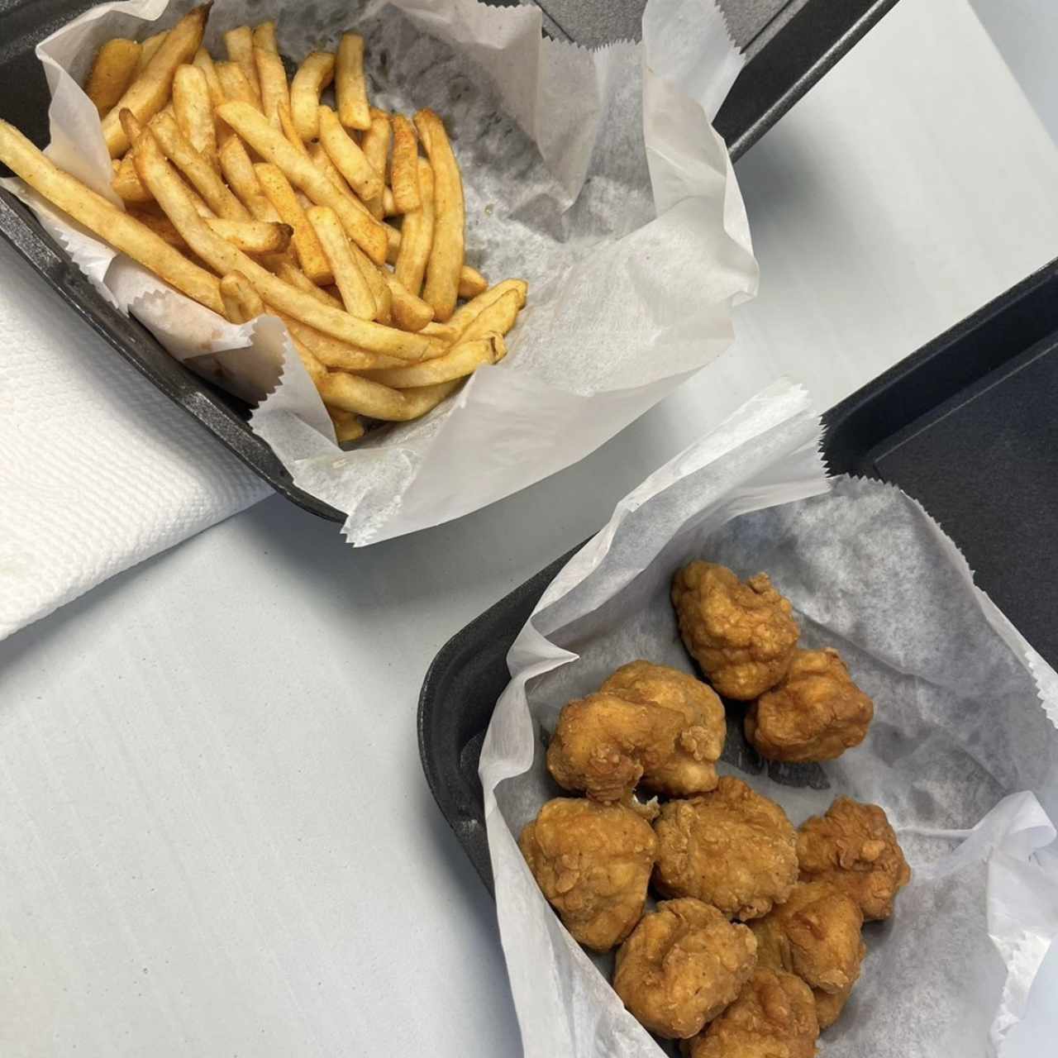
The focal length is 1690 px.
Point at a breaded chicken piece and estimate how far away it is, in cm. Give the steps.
Location: (592, 866)
Opposite edges: (563, 798), (621, 941)
Span in pixels = sqrt((621 - 563)**2 + (941 - 798)**2) = 154 px
Real span ~ 4.0 cm
Distance = focal length * real span / span in pixels = 1690 * 4.0 / 154 = 43.9 cm
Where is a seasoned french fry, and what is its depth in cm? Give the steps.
Location: (260, 275)
Opposite edges: (133, 154), (422, 358)
Span in pixels = sqrt((422 - 133)**2 + (358 - 154)**2) = 354 px
Real span ~ 9.6 cm
Distance = focal length * real span / span in pixels = 1690 * 9.6 / 354 = 45.8 cm
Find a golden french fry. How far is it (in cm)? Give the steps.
Location: (442, 218)
Opposite edges: (431, 110), (446, 317)
Span in pixels = sqrt((446 - 431)**2 + (317 - 110)**2) = 208 px
Real span ~ 6.2 cm
Distance = focal length * real span / span in pixels = 1690 * 6.2 / 208 = 50.4 cm
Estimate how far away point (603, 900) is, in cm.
43.4
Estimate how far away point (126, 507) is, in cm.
45.9
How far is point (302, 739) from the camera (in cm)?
46.8
